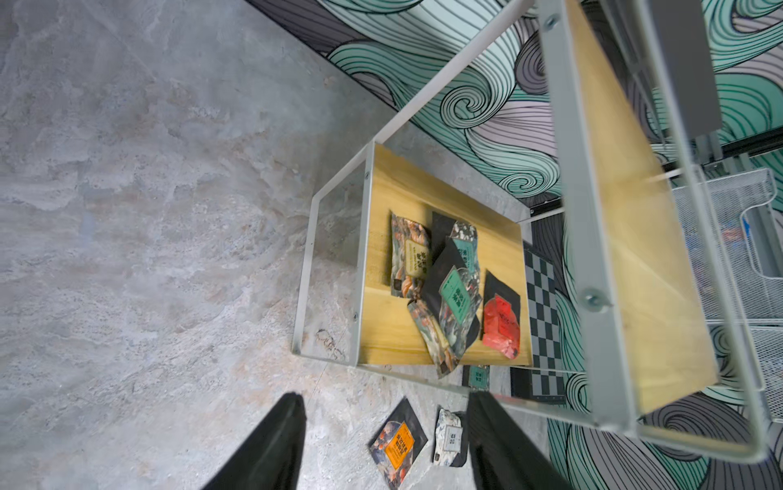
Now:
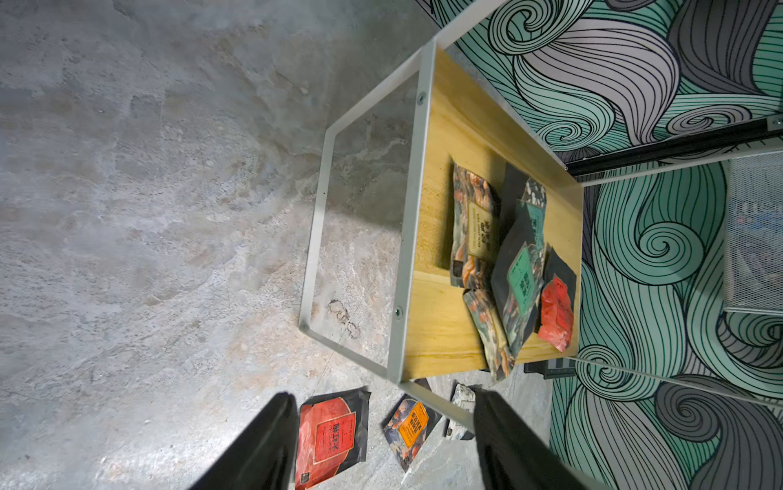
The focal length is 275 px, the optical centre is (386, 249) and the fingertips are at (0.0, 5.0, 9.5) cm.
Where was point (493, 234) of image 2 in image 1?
[428, 261]
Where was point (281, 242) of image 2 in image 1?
[277, 283]
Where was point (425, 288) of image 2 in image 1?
[375, 299]
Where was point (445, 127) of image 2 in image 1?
[385, 191]
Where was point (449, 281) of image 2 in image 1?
[390, 293]
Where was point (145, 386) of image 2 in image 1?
[170, 397]
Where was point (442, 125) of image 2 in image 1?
[382, 190]
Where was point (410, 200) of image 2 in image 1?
[361, 240]
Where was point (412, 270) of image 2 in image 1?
[363, 286]
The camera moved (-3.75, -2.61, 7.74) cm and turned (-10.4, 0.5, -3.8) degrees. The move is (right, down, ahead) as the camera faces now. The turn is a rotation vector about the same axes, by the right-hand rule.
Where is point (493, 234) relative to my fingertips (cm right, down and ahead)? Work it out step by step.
Same point in image 1: (428, 261)
Lens distortion: small
Corrected for the turn = (428, 261) rotated by (10.4, -0.5, 3.8) degrees = (427, 214)
Shift in x = 427 - 493 = -66 px
Pixels from centre = 427 - 386 = 41 px
Depth = (focal length * move right - pixels from centre * move ahead) / shift = (275 * (-3.75) - 41 * 7.74) / (-66) = (-1031.25 - 317.34) / (-66) = -1348.59 / (-66) = 20.4 cm
Right of the camera = (x - centre x) * depth / focal length = (493 - 386) * 20.4 / 275 = 7.9 cm
Down from the camera = (y - centre y) * depth / focal length = (234 - 249) * 20.4 / 275 = -1.1 cm
From the fingertips = (right, down, depth) - fingertips = (7.9, -1.1, 20.4) - (0.0, 5.0, 9.5) = (7.9, -6.1, 10.9) cm
Is that point where the fingertips would close? no
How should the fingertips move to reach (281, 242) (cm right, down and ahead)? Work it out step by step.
Same point in image 1: (277, 283)
Lens distortion: small, but non-square pixels can throw off triangulation
Depth ≈ 27.3 cm
Right of the camera = (x - centre x) * depth / focal length = (281 - 386) * 27.3 / 275 = -10.4 cm
Down from the camera = (y - centre y) * depth / focal length = (242 - 249) * 27.3 / 275 = -0.7 cm
From the fingertips = (right, down, depth) - fingertips = (-10.4, -0.7, 27.3) - (0.0, 5.0, 9.5) = (-10.4, -5.7, 17.8) cm
Is that point where the fingertips would close? no
